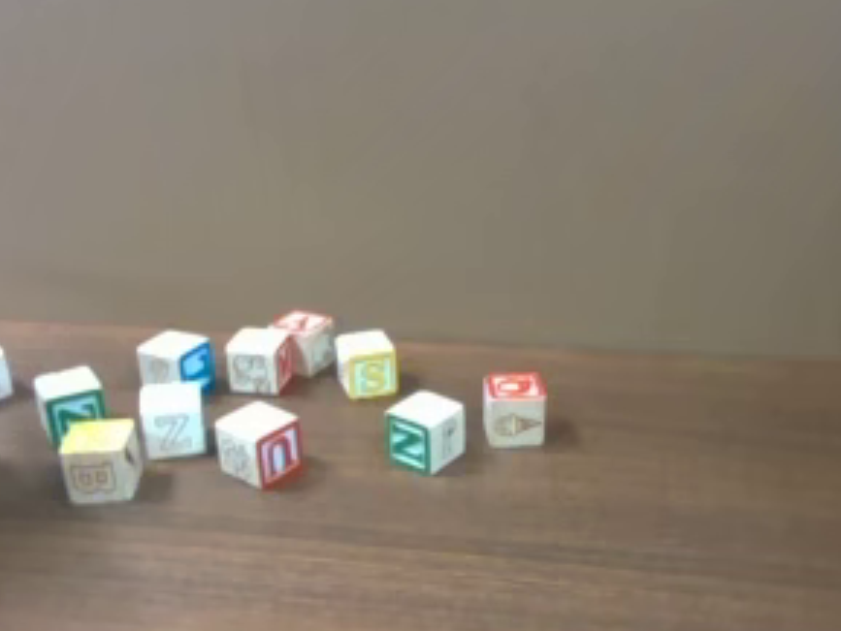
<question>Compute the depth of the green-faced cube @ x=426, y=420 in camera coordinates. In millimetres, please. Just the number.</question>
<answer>483</answer>
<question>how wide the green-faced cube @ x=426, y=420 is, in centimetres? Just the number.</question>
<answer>3.9</answer>
